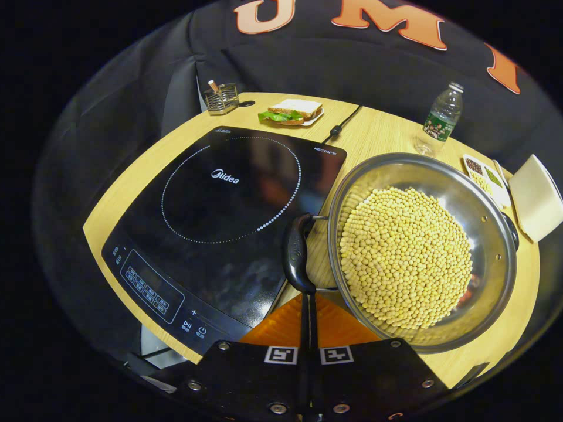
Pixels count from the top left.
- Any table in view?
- yes
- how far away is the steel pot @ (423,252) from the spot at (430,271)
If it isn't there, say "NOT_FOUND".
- 1.2 inches
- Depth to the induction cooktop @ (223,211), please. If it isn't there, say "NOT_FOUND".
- 8.1 inches
